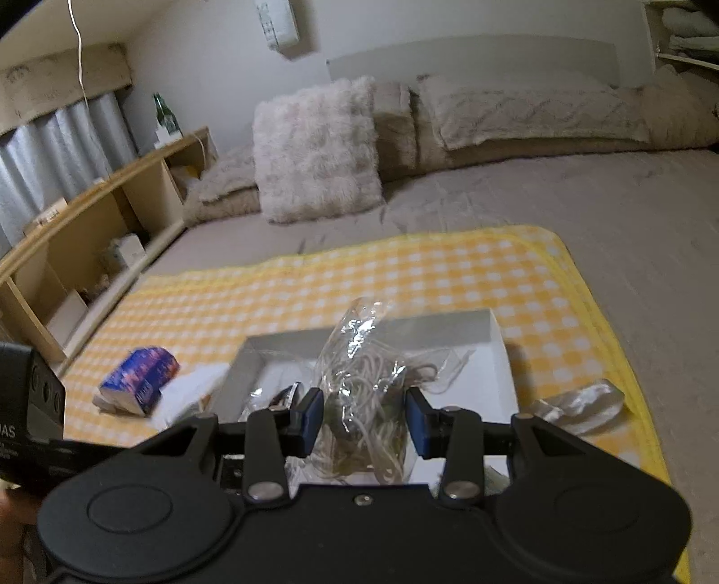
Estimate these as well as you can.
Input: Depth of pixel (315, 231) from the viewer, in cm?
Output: ~76 cm
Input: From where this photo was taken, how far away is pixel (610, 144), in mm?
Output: ~695 mm
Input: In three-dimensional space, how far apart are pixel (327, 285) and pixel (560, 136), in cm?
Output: ~76 cm
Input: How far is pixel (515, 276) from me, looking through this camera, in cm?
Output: ~45 cm
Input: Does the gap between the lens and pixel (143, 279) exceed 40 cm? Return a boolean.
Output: True
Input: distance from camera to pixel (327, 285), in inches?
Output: ~22 in
